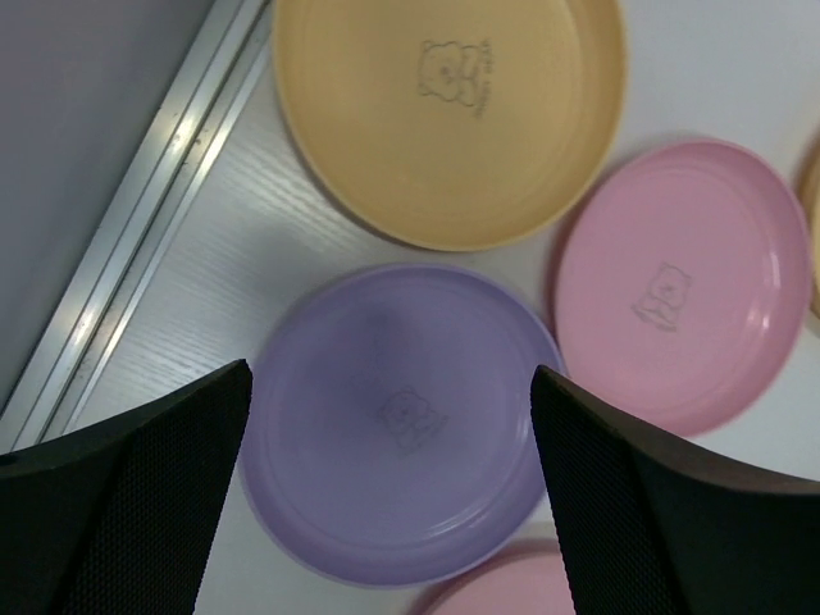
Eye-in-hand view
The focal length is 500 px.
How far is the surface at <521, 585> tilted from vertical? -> About 87 deg.
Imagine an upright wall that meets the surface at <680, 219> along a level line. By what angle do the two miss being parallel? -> About 88 deg.
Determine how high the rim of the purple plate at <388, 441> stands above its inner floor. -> About 1.4 cm.
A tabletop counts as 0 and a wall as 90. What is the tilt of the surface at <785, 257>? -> About 44 deg.
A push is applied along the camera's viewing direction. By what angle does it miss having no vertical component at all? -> About 75 deg.
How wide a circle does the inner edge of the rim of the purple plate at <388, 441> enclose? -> About 18.5 cm.
